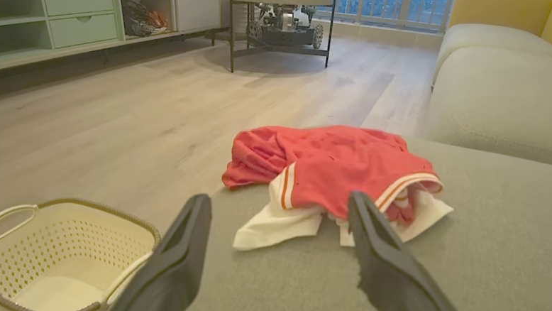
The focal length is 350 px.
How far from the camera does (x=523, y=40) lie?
1.76 meters

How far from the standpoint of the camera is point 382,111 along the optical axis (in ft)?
5.71

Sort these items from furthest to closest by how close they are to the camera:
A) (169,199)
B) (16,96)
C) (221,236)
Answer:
(16,96), (169,199), (221,236)

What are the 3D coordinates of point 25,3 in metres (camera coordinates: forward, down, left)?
(1.627, -0.737, 1.216)

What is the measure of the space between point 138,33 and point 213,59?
1.692 ft

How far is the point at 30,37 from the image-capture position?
1.74 metres

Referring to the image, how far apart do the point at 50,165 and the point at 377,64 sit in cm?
223.7

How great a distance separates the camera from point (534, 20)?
7.361ft

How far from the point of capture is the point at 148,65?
221.7 centimetres

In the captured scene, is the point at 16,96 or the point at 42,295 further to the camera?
the point at 16,96

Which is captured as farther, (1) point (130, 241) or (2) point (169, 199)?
(2) point (169, 199)

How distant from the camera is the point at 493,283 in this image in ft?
0.90

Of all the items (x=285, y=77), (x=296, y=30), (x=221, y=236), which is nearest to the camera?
(x=221, y=236)

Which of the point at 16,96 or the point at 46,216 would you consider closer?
the point at 46,216

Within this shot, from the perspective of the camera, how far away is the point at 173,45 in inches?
109.16

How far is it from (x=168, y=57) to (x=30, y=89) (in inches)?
35.39

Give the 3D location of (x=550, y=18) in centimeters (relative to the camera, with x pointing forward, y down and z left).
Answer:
(214.9, -87.9, -175.7)

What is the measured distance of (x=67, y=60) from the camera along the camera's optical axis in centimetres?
217.1

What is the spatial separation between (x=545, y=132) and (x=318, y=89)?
54.97 inches

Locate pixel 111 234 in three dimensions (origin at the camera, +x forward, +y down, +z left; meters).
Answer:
(0.722, 0.165, 0.344)

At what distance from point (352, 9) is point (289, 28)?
126.2 centimetres

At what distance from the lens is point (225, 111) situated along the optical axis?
161.2 centimetres

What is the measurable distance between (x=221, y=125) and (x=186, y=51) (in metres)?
1.40
